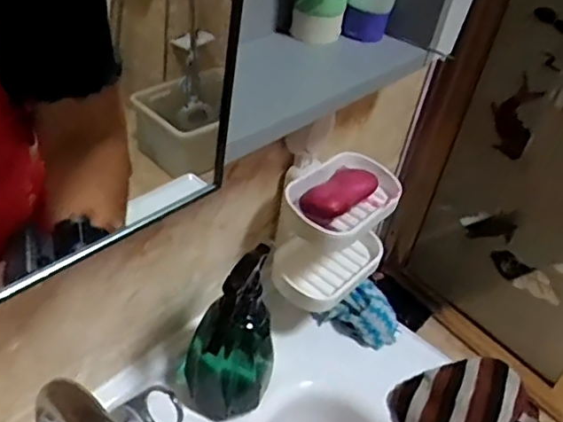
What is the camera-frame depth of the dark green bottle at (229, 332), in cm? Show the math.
Edges: (241, 257), (247, 413)
Real size across the view ≈ 14.9 cm
Size in the image = √((247 - 241)² + (413 - 257)²) = 156 px
Focal length ≈ 570 px
Depth = focal length · real size / size in the image = 570 · 14.9 / 156 = 54.4 cm
